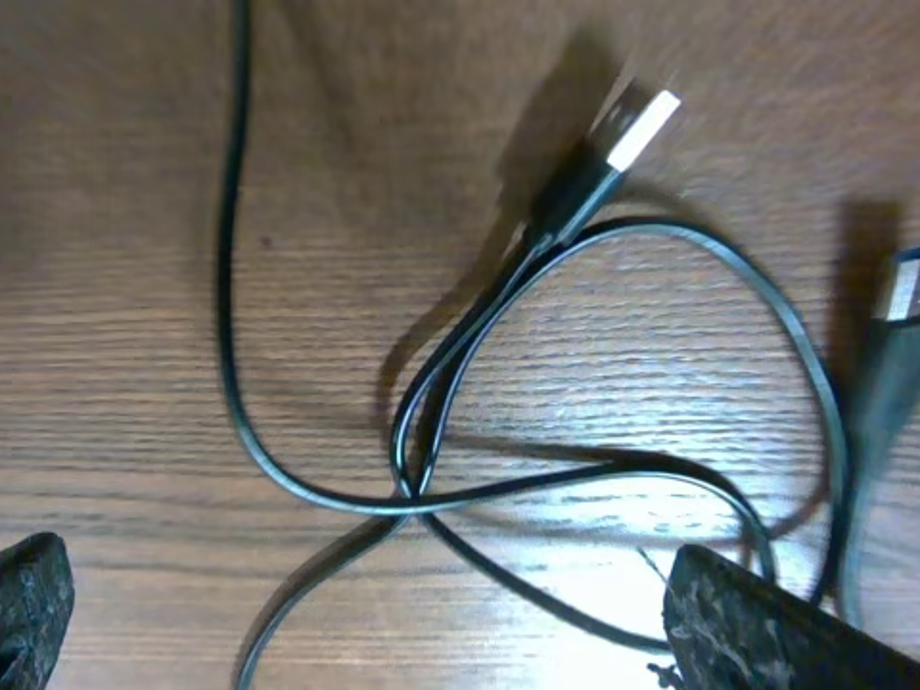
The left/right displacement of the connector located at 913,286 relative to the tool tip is 10 cm right.
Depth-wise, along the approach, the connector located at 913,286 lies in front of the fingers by 4 cm.
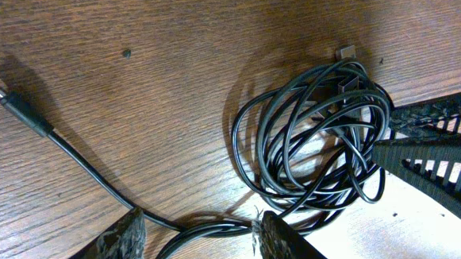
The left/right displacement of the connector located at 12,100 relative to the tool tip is 8 cm left.
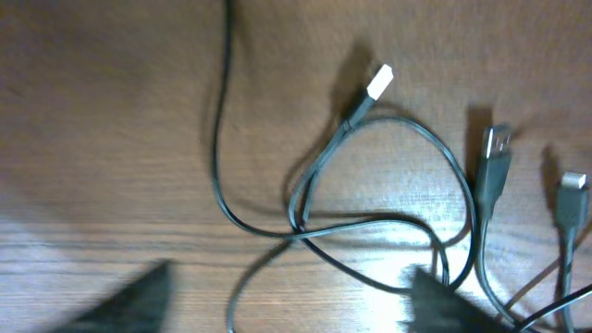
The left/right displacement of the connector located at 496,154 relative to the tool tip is 10 cm right.
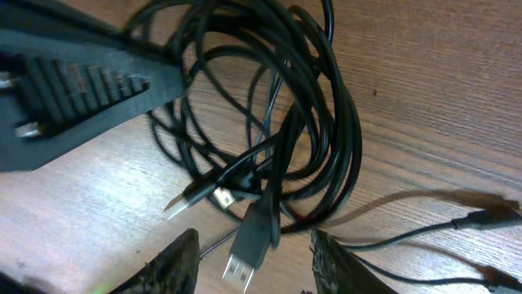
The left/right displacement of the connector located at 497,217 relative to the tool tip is 14 cm right.
